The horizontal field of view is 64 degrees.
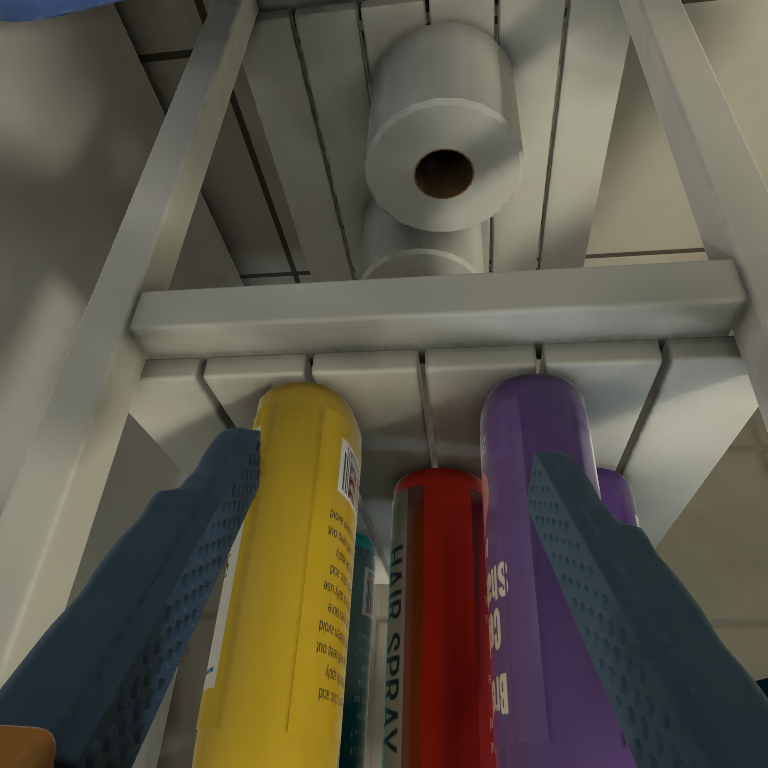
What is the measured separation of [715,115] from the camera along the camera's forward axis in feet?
0.916

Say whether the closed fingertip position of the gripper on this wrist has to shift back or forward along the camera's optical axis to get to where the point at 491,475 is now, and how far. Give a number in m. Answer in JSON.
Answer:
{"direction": "forward", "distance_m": 0.069}

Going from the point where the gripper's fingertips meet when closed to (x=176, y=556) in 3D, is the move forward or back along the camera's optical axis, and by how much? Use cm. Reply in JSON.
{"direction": "back", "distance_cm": 6.0}

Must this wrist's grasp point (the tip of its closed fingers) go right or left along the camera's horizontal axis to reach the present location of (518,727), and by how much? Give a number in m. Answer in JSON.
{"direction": "right", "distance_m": 0.037}

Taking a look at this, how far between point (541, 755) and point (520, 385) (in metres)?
0.126

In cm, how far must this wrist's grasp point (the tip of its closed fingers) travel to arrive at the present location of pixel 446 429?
12.5

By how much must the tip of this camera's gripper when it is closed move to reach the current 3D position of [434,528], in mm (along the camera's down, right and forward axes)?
(49, 22, 137)

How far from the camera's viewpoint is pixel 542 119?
1.604 feet

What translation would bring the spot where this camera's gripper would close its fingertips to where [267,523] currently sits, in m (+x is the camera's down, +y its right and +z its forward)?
(0.028, -0.046, 0.055)

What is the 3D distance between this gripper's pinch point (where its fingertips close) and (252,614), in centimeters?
8.1

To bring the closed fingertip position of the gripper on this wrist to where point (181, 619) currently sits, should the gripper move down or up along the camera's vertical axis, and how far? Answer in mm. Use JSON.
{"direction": "down", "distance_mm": 17}

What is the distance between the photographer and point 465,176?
0.437 meters

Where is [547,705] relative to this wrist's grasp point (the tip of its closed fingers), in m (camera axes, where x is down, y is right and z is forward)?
(0.072, 0.045, 0.013)

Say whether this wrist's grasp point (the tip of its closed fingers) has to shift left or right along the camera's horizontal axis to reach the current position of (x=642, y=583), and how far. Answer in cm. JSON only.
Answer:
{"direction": "right", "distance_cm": 4.2}

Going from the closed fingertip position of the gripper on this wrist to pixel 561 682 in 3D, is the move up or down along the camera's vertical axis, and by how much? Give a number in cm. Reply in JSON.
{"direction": "down", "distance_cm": 6.6}

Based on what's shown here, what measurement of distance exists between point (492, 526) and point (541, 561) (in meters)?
0.027

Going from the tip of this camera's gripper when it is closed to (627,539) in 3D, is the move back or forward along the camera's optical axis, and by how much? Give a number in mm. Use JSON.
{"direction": "back", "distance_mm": 45}

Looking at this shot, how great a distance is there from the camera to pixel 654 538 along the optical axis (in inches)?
15.59

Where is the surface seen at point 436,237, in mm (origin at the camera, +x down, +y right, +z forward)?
(-118, 42, 491)

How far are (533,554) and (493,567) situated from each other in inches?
0.80
